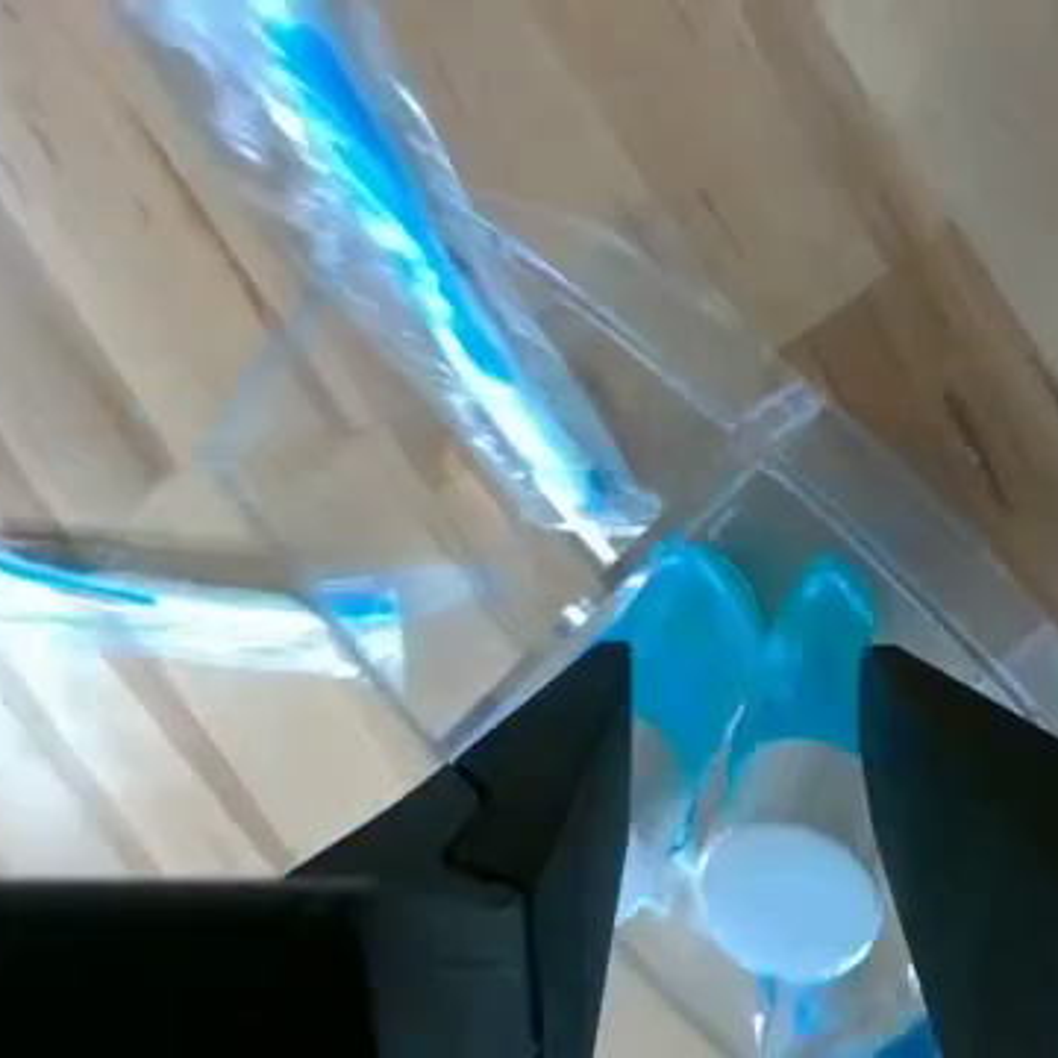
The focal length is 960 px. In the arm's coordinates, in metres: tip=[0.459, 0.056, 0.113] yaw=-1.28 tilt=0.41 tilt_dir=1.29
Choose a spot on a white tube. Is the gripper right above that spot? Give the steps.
White tube: at (780, 883)
Where the gripper would land: (866, 584)
Error right in the image ≈ 0.003 m
Error up in the image ≈ -0.021 m
Image right, in the arm's axes = (cos(yaw), sin(yaw)) = (cos(-1.28), sin(-1.28)) = (0.287, -0.958)
Image up, in the arm's axes = (-sin(yaw), cos(yaw)) = (0.958, 0.287)
Move = error right · image right + error up · image up = 0.003 · (0.287, -0.958) + (-0.021) · (0.958, 0.287) = (-0.019, -0.009) m
New position = tip + move = (0.459, 0.056) + (-0.019, -0.009) = (0.440, 0.047) m
Distance to move = √((-0.019)² + (-0.009)²) = 0.021 m
Lined up (within 0.02 m)? 0.021 ≥ 0.02, so no
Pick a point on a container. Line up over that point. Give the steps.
Container: at (692, 559)
Where the gripper would land: (866, 584)
Error right in the image ≈ -0.036 m
Error up in the image ≈ 0.003 m
Image right, in the arm's axes = (cos(yaw), sin(yaw)) = (cos(-1.28), sin(-1.28)) = (0.287, -0.958)
Image up, in the arm's axes = (-sin(yaw), cos(yaw)) = (0.958, 0.287)
Move = error right · image right + error up · image up = -0.036 · (0.287, -0.958) + 0.003 · (0.958, 0.287) = (-0.007, 0.035) m
New position = tip + move = (0.459, 0.056) + (-0.007, 0.035) = (0.452, 0.091) m
Distance to move = √((-0.007)² + 0.035²) = 0.036 m
Already lined up (within 0.02 m)? 0.036 ≥ 0.02, so no
